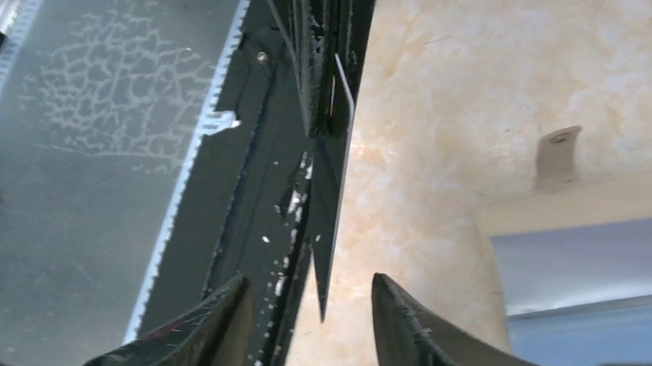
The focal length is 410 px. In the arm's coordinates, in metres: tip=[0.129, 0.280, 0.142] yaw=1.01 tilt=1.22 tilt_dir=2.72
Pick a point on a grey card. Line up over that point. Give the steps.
Grey card: pixel (599, 263)
Spot straight below the gripper: (383, 320)
Offset right in the image ≈ 0.122 m
Offset up in the image ≈ 0.024 m
Image right, in the arm's axes = (cos(yaw), sin(yaw)) = (cos(1.01), sin(1.01)) = (0.532, 0.847)
Image up, in the arm's axes = (-sin(yaw), cos(yaw)) = (-0.847, 0.532)
Move = offset right * image right + offset up * image up = 0.122 * (0.532, 0.847) + 0.024 * (-0.847, 0.532) = (0.045, 0.116) m
Goal = tip + move = (0.129, 0.280) + (0.045, 0.116) = (0.174, 0.396) m
Length of the move = sqrt(0.045^2 + 0.116^2) = 0.124 m
Lined up before moving (within 0.02 m)? 0.124 >= 0.02, so no
